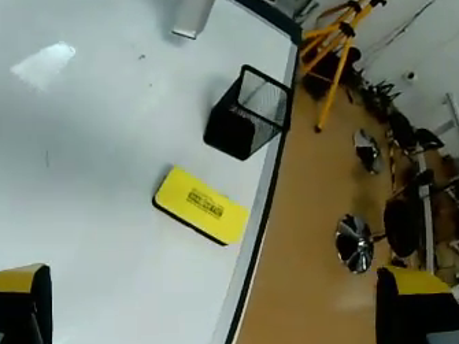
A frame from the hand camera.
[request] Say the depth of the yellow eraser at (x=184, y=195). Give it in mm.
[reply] 332 mm.
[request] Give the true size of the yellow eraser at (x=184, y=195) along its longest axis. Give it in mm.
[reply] Around 114 mm long.
